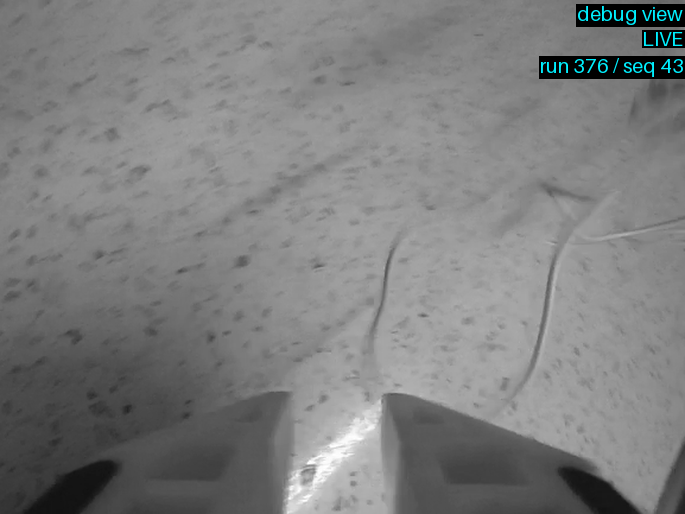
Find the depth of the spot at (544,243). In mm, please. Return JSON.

{"value_mm": 205}

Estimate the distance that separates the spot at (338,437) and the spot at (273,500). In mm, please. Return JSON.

{"value_mm": 60}

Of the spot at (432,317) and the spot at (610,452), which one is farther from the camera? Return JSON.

{"value": "spot at (610,452)"}

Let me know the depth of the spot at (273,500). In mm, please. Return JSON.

{"value_mm": 80}

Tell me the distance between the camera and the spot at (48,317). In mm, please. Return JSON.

{"value_mm": 105}

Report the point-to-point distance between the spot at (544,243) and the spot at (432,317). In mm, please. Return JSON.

{"value_mm": 75}

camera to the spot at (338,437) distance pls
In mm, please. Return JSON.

{"value_mm": 137}

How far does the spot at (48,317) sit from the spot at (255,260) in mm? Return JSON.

{"value_mm": 54}

